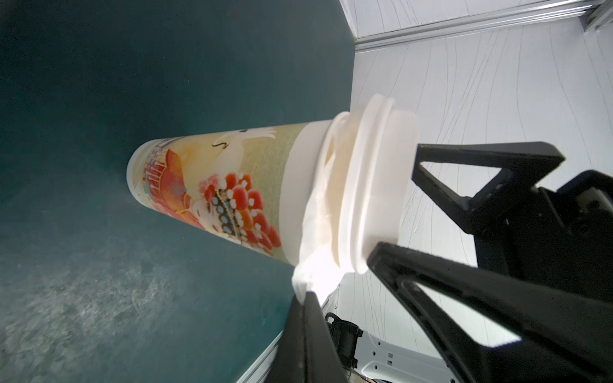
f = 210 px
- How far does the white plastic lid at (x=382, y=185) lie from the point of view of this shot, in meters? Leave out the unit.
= 0.081
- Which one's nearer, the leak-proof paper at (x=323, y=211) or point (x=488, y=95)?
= leak-proof paper at (x=323, y=211)
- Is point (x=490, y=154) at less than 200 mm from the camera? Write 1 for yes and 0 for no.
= 1
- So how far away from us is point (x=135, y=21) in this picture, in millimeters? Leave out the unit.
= 162
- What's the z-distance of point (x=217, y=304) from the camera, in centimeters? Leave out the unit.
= 26.5
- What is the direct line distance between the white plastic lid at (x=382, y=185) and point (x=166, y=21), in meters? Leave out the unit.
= 0.220
